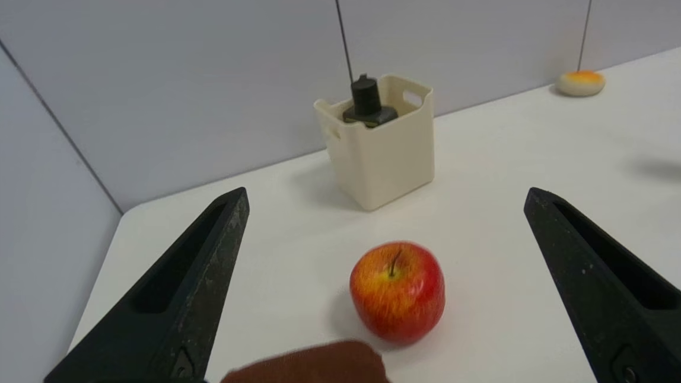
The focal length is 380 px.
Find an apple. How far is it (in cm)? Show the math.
Pixel: (397, 291)
Edges: (378, 246), (421, 337)
Size in pixels = √((421 − 378)² + (337 − 246)²) = 101 px
Real size ≈ 8.1 cm
Distance from the camera = focal length × real size ÷ size in pixels = 380 × 8.1 ÷ 101 = 30.5 cm
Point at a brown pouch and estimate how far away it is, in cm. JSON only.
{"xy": [308, 380], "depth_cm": 24.6}
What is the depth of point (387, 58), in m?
0.569
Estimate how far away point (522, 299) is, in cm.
33.9
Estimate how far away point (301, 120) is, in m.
0.594
